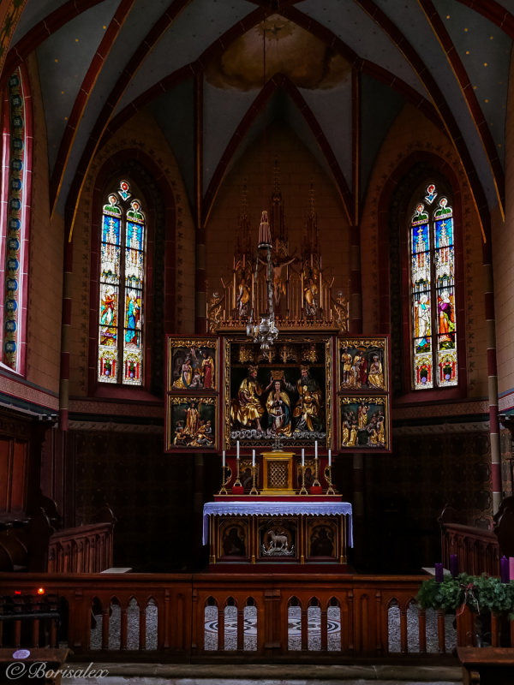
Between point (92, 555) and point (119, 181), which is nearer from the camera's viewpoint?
point (92, 555)

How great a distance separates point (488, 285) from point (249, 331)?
6.07 metres

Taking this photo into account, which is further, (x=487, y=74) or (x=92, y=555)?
(x=487, y=74)

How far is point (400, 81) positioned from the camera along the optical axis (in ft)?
56.6

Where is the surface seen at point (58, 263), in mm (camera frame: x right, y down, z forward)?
(-3970, -1586, 16734)

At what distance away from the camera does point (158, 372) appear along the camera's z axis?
61.5 ft

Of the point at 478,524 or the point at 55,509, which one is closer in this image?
the point at 55,509

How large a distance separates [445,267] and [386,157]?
2951 mm

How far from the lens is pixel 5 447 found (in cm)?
1295

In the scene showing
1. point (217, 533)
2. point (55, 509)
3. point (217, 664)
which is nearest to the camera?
point (217, 664)

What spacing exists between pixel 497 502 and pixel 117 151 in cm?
1079

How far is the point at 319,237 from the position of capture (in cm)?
1758

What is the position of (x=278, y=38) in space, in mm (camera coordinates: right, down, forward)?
(465, -6477, 17781)

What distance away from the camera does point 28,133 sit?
15.1 meters

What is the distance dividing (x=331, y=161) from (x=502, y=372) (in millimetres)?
6397

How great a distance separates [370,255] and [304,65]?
4.43 meters

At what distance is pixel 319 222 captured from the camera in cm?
1945

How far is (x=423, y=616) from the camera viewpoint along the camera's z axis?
7.91m

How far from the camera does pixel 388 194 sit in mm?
19125

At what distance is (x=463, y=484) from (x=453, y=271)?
15.0ft

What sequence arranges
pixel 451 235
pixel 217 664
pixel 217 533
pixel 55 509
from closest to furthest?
pixel 217 664, pixel 55 509, pixel 217 533, pixel 451 235

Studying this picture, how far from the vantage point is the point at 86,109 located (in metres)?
16.3

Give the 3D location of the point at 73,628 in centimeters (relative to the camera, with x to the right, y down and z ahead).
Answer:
(-177, 275, 804)
